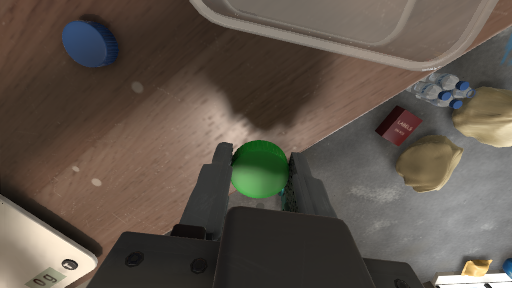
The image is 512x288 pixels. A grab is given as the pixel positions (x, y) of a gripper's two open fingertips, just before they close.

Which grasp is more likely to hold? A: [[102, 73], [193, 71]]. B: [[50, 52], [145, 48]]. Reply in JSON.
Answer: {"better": "B", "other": "finger_hits_object"}

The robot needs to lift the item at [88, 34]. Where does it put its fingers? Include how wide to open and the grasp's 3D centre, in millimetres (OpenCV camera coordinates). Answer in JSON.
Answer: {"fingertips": [[82, 3], [107, 79]], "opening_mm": 54, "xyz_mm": [-126, -78, 171]}

